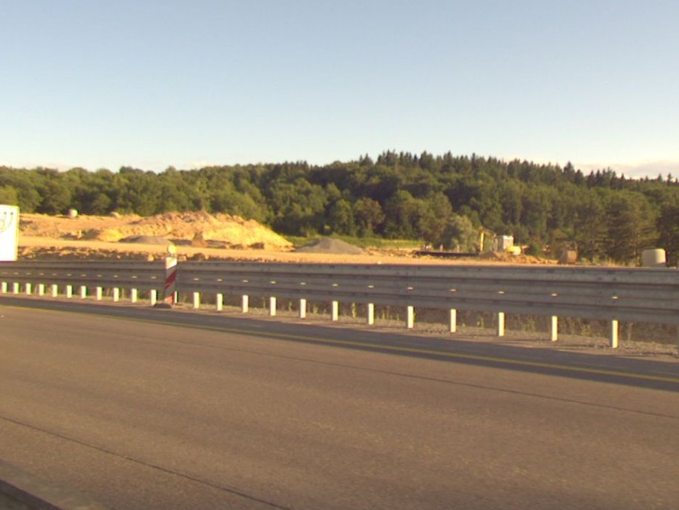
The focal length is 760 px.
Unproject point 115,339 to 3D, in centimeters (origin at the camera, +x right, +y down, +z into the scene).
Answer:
(-353, 129, 1249)

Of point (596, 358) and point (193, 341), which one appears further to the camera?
point (193, 341)

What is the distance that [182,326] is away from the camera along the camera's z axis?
570 inches

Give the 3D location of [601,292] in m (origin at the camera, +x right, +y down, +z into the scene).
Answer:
(3.72, 0.52, 10.55)

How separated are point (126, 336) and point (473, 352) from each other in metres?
5.87

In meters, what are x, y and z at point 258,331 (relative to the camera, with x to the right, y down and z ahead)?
(-1.38, 1.28, 13.38)

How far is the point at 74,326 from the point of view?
14.8 m

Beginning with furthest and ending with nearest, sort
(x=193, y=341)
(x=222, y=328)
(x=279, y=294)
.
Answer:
(x=279, y=294) → (x=222, y=328) → (x=193, y=341)

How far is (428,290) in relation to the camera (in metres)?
13.0

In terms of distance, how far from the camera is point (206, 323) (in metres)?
14.9

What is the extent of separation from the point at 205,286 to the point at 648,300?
10.8m

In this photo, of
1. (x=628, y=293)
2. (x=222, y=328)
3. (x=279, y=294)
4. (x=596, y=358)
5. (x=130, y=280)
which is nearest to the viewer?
(x=596, y=358)

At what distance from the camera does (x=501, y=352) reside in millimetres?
10236

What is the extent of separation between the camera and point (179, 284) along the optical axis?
62.0 ft

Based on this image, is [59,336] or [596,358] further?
[59,336]

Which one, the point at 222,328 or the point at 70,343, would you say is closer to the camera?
the point at 70,343

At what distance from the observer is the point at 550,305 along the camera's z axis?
11.2 metres

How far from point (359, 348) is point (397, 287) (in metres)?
3.01

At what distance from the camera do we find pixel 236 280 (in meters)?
17.2

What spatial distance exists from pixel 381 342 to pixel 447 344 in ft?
3.37

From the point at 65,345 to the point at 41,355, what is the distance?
1120 mm

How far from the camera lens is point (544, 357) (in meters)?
9.57

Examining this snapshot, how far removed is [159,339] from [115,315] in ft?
18.5
